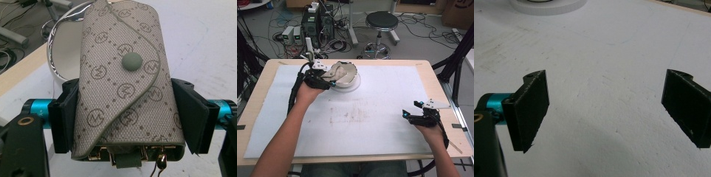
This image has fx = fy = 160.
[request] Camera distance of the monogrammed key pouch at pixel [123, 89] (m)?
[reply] 0.079
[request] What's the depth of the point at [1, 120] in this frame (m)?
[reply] 0.143
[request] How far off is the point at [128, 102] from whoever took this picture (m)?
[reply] 0.076
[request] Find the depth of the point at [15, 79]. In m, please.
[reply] 0.302
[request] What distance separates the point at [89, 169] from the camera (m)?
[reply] 0.196
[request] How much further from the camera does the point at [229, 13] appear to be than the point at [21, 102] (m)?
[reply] 0.081
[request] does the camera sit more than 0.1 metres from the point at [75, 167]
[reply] Yes.
